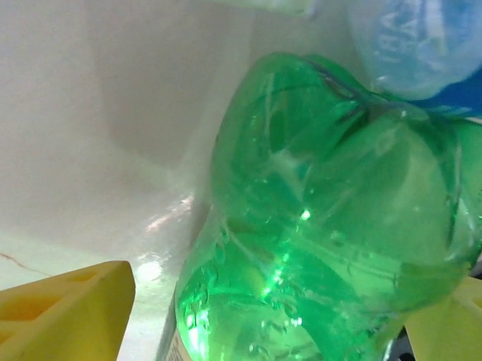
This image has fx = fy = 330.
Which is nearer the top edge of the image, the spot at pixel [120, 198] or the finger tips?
the spot at pixel [120, 198]
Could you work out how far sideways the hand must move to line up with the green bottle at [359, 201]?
right 2.0 cm
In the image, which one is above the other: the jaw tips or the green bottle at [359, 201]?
the green bottle at [359, 201]
